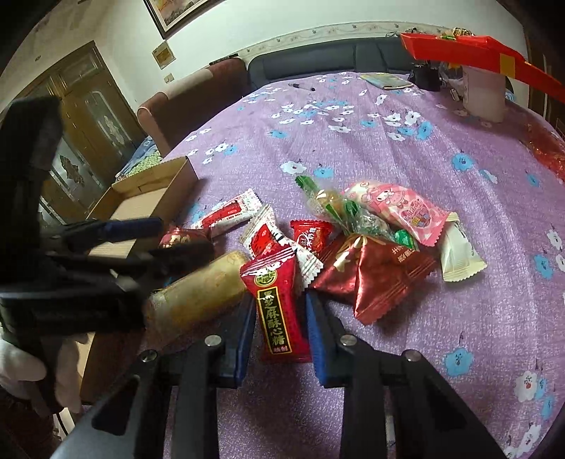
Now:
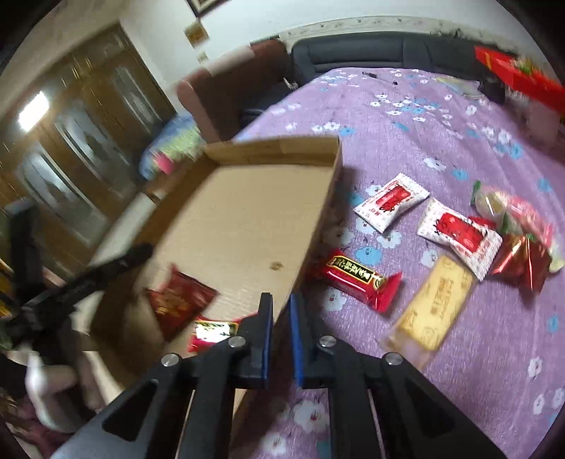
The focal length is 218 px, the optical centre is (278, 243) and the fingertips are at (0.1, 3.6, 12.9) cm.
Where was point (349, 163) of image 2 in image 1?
[213, 183]
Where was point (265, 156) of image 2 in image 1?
[150, 183]
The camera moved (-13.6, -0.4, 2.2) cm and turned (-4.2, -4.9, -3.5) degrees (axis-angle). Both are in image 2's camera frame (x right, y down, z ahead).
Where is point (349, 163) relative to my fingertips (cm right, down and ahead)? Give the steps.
Same point in image 1: (213, 183)
Lens distortion: too large to triangulate
Estimated depth ≈ 23.2 cm
Right of the camera ≈ 8.2 cm
Down from the camera ≈ -9.3 cm
Offset = (right, down, depth) - fingertips = (8.2, -9.3, 23.2) - (0.1, 3.6, 12.9) = (8.1, -12.9, 10.3) cm
If I closed now, would that point be between the fingertips? no
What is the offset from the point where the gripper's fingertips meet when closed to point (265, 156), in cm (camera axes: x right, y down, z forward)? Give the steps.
Same point in image 1: (150, 183)
Lens distortion: too large to triangulate
Estimated depth ≈ 26.7 cm
Right of the camera ≈ -1.7 cm
Down from the camera ≈ -11.4 cm
Offset = (right, down, depth) - fingertips = (-1.7, -11.4, 26.7) - (0.1, 3.6, 12.9) = (-1.8, -15.0, 13.8) cm
If I closed now, would that point be between the fingertips? no
